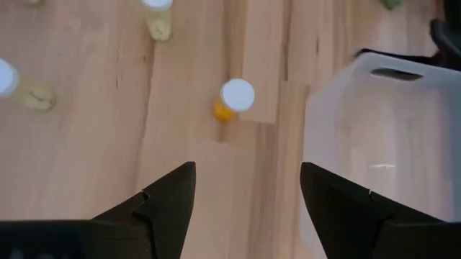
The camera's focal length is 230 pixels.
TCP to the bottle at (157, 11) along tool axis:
12 cm
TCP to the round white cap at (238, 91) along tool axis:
9 cm
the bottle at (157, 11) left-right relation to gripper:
left
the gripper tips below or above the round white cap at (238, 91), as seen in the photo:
below
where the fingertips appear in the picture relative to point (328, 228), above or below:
above
